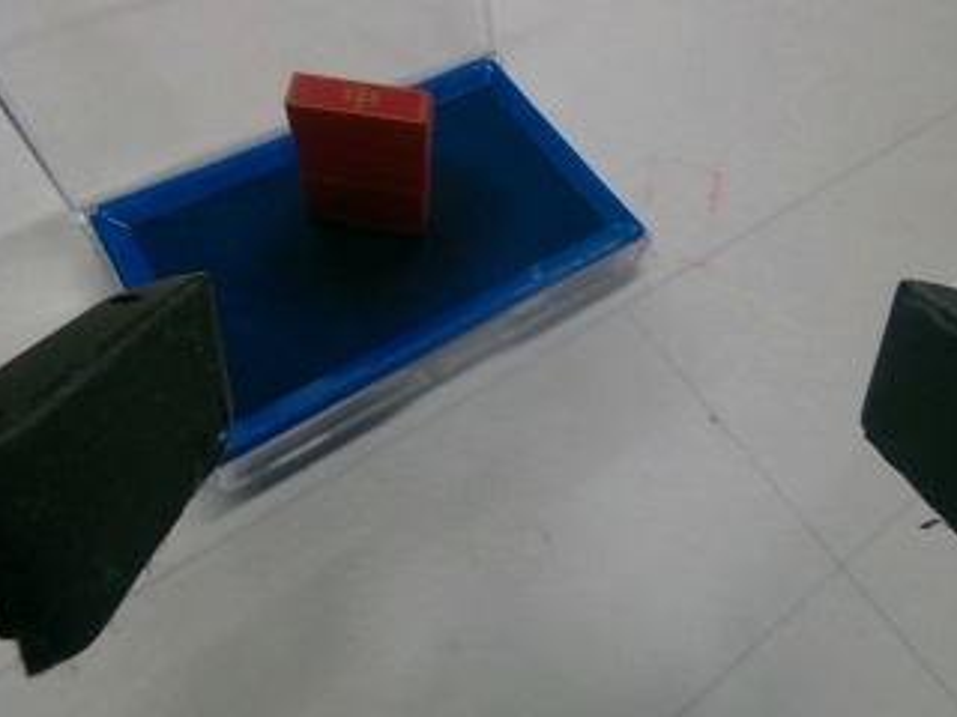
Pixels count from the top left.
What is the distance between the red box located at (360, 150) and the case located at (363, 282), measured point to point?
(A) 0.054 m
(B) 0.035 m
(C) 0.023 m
B
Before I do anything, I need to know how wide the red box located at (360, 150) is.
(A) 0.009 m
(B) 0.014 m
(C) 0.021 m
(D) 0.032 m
D
